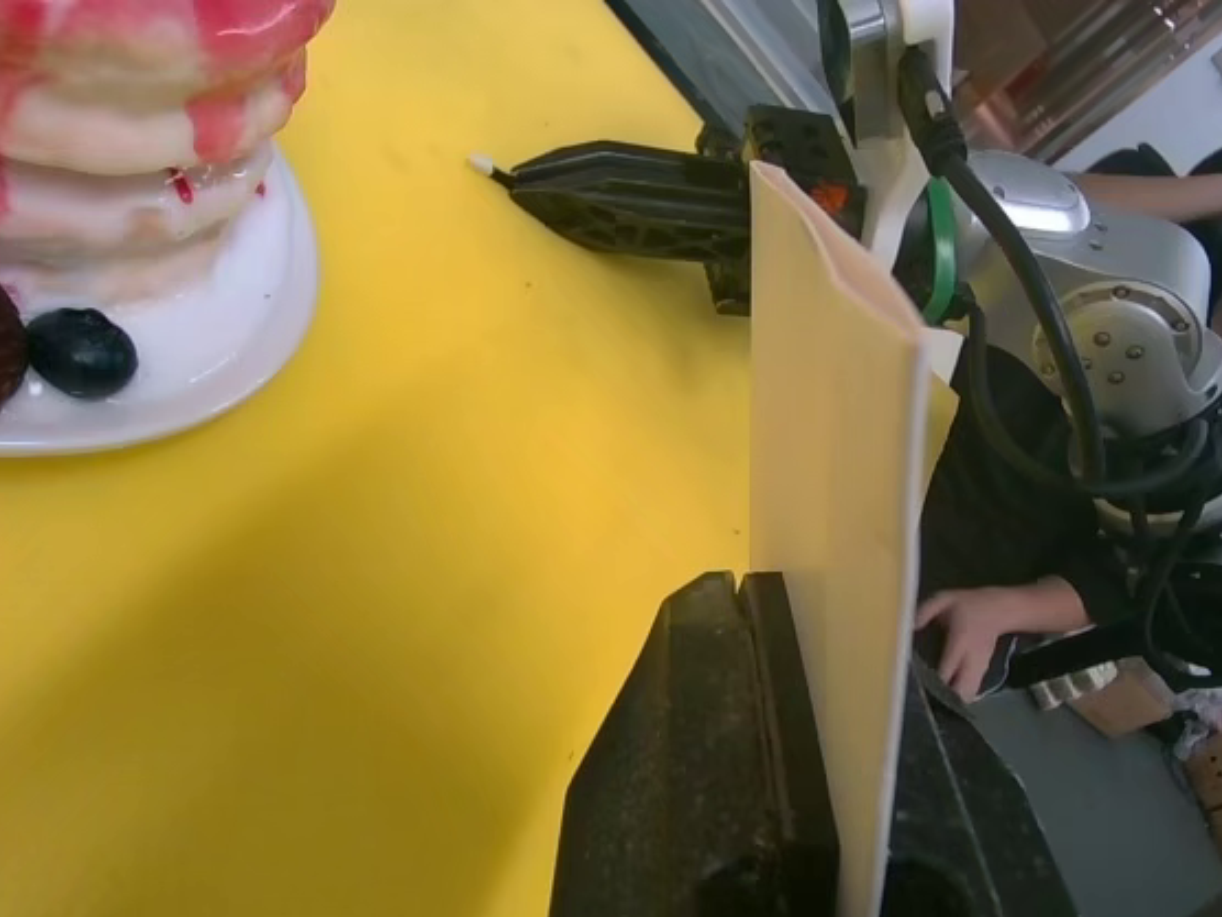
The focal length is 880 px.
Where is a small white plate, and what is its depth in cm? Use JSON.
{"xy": [225, 335], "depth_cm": 13.7}
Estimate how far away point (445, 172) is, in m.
0.245
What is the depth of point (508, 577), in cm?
18.5
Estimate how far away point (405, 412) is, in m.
0.188
